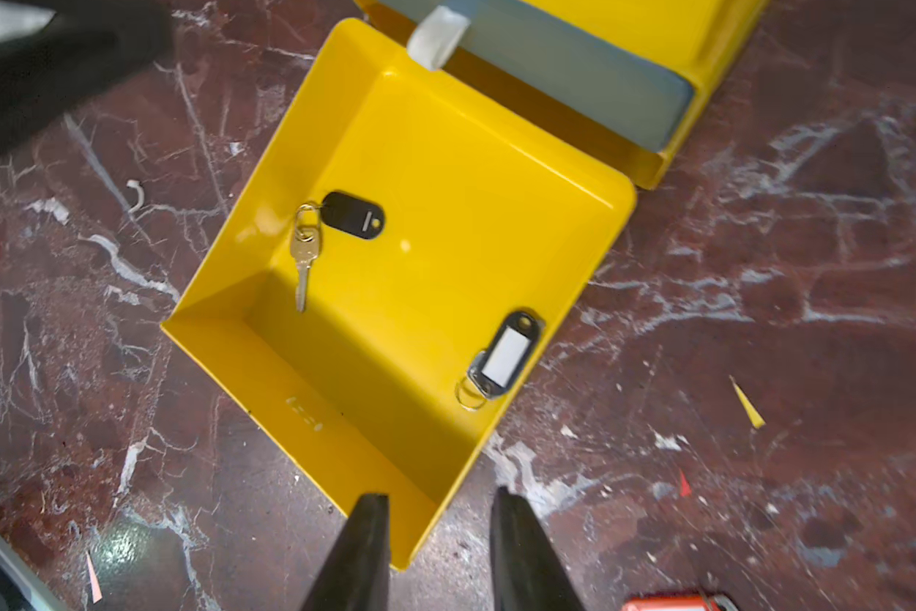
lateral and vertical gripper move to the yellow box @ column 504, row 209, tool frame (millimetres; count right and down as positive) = (38, 32)
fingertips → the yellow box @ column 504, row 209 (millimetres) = 212
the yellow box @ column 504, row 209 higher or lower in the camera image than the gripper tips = higher
